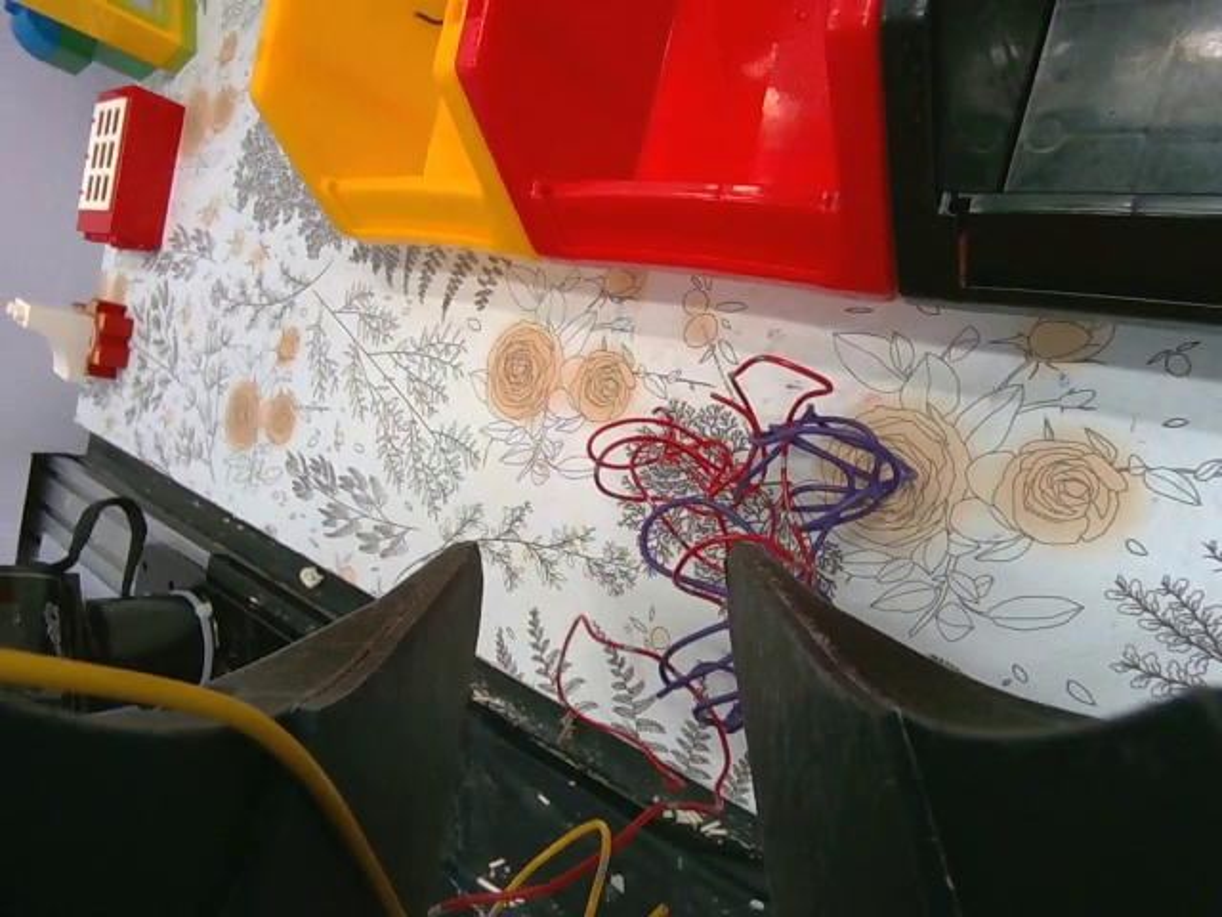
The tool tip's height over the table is 92mm.
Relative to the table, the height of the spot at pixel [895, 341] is 0mm.
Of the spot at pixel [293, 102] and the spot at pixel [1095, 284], the spot at pixel [1095, 284] is lower.
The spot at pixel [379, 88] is 32mm above the table.
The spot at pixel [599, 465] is 0mm above the table.
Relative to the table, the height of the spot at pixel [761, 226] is 41mm.
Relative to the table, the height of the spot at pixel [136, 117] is 27mm.
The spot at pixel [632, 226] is 38mm above the table.
